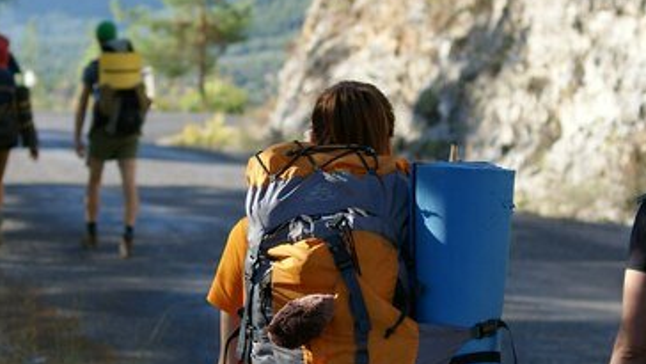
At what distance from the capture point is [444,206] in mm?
3189

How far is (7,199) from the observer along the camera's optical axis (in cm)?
1652

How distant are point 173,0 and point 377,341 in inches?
2276

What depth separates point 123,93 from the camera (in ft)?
36.8

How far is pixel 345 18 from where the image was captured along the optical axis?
1075 inches

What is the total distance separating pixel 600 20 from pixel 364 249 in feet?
51.5

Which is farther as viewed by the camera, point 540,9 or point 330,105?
point 540,9

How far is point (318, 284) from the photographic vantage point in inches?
124

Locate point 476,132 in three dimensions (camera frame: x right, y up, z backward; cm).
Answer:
(226, 74, -2010)

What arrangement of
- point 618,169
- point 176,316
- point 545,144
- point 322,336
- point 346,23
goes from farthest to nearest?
1. point 346,23
2. point 545,144
3. point 618,169
4. point 176,316
5. point 322,336

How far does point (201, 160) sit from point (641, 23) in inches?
365

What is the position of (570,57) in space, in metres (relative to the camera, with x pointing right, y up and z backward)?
(3.41, 1.72, -18.80)

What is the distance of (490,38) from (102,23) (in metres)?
10.9

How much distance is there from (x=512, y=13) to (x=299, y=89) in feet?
24.2

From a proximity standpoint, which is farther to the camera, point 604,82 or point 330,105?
point 604,82

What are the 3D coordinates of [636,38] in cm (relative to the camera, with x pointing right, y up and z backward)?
(401, 184, -1747)

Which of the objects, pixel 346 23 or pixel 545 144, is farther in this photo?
pixel 346 23

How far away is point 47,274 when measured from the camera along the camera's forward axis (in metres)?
11.2

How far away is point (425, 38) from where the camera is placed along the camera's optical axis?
2319 centimetres

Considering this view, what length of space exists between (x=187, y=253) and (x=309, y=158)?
365 inches

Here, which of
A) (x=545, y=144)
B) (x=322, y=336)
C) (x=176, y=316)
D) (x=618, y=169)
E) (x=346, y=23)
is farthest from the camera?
(x=346, y=23)

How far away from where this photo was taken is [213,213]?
1536 cm

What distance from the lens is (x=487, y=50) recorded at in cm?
2098
